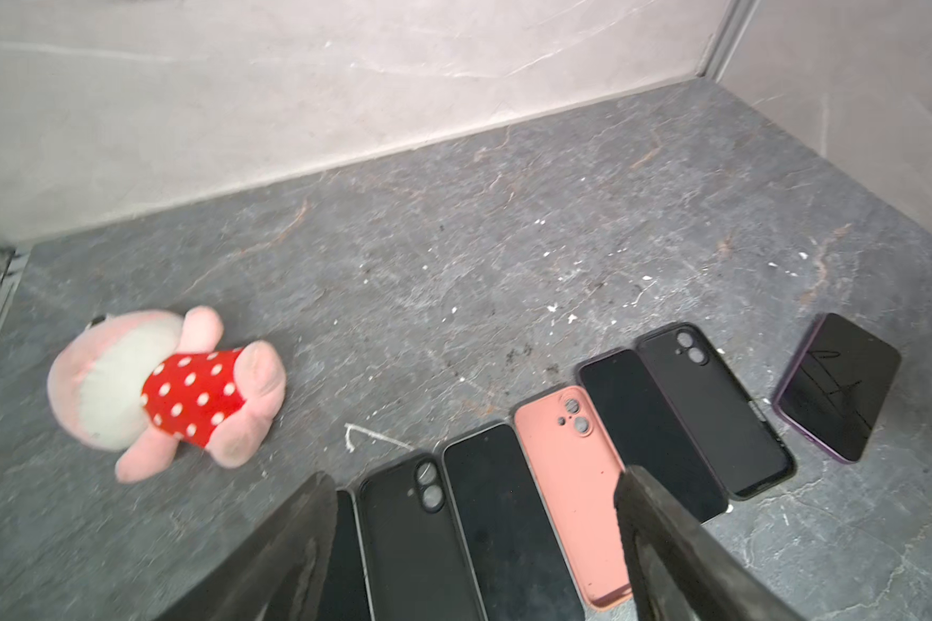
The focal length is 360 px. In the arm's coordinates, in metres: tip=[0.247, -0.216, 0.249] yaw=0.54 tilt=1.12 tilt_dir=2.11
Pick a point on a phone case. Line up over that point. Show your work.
Phone case: pixel (575, 461)
Where the gripper would land: (476, 553)
Gap right in the image ≈ 0.089 m
Gap up in the image ≈ 0.063 m
Image right, in the arm's axes = (cos(yaw), sin(yaw)) = (cos(0.54), sin(0.54)) = (0.858, 0.514)
Image up, in the arm's axes = (-sin(yaw), cos(yaw)) = (-0.514, 0.858)
Move = gap right × image right + gap up × image up = 0.089 × (0.858, 0.514) + 0.063 × (-0.514, 0.858) = (0.044, 0.100) m
Goal = tip + move = (0.247, -0.216) + (0.044, 0.100) = (0.291, -0.116) m
Length of the move = √(0.044² + 0.100²) = 0.109 m
Lined up already (within 0.02 m)? 0.109 ≥ 0.02, so no
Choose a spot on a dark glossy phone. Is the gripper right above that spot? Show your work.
Dark glossy phone: pixel (642, 424)
Where the gripper would land: (476, 553)
Gap right in the image ≈ 0.156 m
Gap up in the image ≈ 0.093 m
Image right, in the arm's axes = (cos(yaw), sin(yaw)) = (cos(0.54), sin(0.54)) = (0.858, 0.514)
Image up, in the arm's axes = (-sin(yaw), cos(yaw)) = (-0.514, 0.858)
Move = gap right × image right + gap up × image up = 0.156 × (0.858, 0.514) + 0.093 × (-0.514, 0.858) = (0.086, 0.160) m
Goal = tip + move = (0.247, -0.216) + (0.086, 0.160) = (0.333, -0.056) m
Length of the move = √(0.086² + 0.160²) = 0.182 m
Lined up (within 0.02 m)? 0.182 ≥ 0.02, so no
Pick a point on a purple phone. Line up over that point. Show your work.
Purple phone: pixel (836, 382)
Where the gripper would land: (476, 553)
Gap right in the image ≈ 0.360 m
Gap up in the image ≈ 0.130 m
Image right, in the arm's axes = (cos(yaw), sin(yaw)) = (cos(0.54), sin(0.54)) = (0.858, 0.514)
Image up, in the arm's axes = (-sin(yaw), cos(yaw)) = (-0.514, 0.858)
Move = gap right × image right + gap up × image up = 0.360 × (0.858, 0.514) + 0.130 × (-0.514, 0.858) = (0.242, 0.297) m
Goal = tip + move = (0.247, -0.216) + (0.242, 0.297) = (0.489, 0.081) m
Length of the move = √(0.242² + 0.297²) = 0.383 m
Lined up already (within 0.02 m)? 0.383 ≥ 0.02, so no
